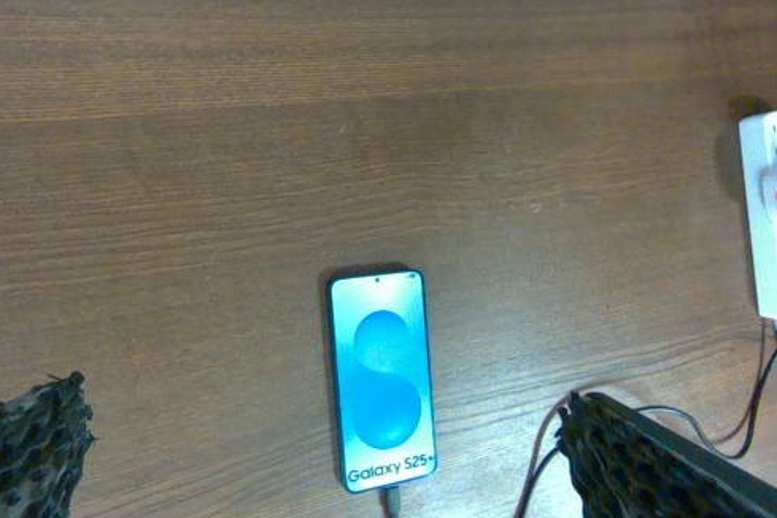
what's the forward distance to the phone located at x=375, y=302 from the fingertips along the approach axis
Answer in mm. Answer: 246
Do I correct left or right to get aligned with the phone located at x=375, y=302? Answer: right
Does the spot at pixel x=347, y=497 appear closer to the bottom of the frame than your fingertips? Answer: yes
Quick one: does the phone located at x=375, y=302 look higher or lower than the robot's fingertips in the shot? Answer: higher
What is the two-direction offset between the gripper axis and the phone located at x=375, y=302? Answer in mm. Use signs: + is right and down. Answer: [29, 139]
